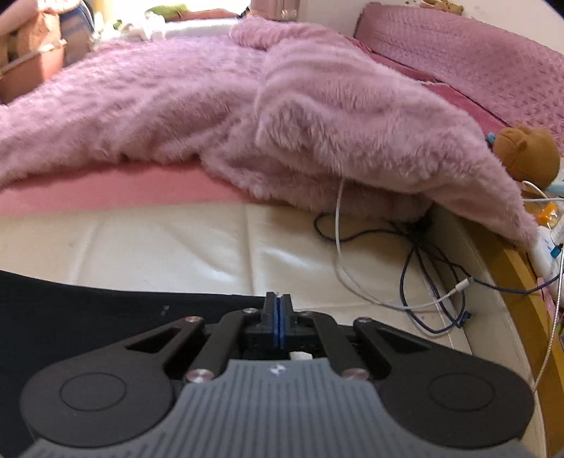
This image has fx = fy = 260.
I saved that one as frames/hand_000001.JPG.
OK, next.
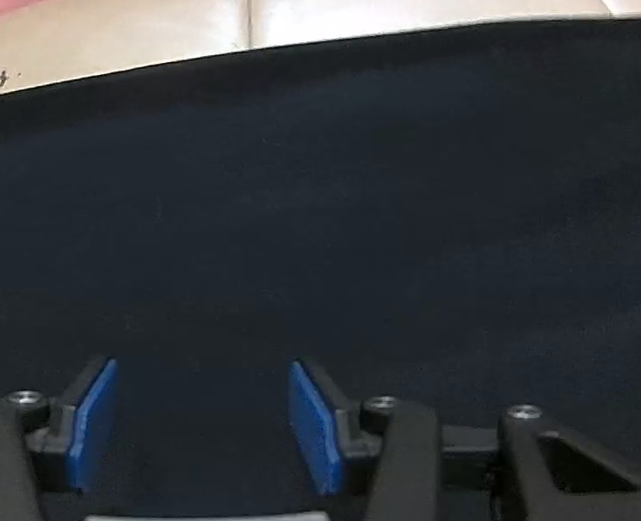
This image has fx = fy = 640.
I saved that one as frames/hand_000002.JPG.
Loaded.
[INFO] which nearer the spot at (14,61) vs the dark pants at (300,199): The dark pants at (300,199)
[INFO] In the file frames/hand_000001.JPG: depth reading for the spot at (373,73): 228 millimeters
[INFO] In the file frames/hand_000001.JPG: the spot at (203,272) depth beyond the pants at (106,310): 64 millimeters
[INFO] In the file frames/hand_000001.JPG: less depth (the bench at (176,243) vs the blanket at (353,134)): The blanket
